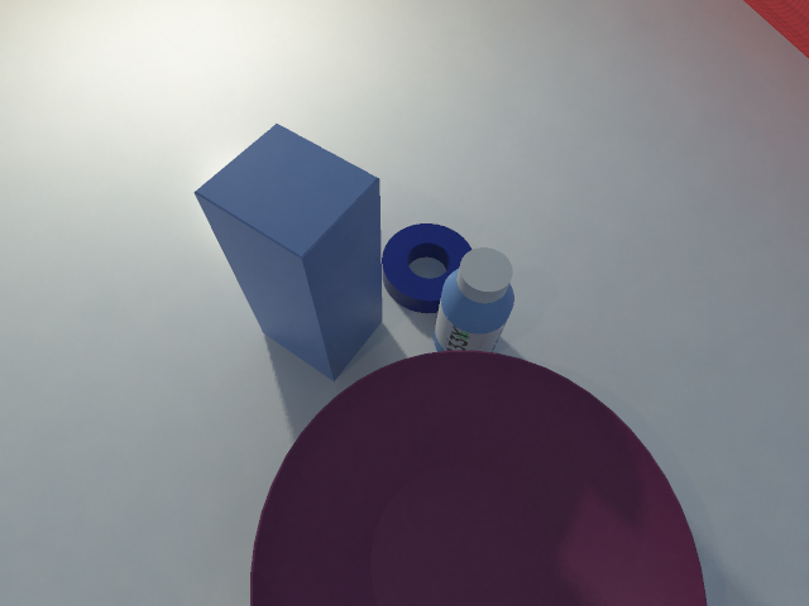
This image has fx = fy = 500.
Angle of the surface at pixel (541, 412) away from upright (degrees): 44
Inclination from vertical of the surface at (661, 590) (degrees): 41
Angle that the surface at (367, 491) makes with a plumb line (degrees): 53
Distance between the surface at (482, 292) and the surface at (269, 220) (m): 0.12
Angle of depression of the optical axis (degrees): 61
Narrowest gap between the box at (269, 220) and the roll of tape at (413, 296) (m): 0.02
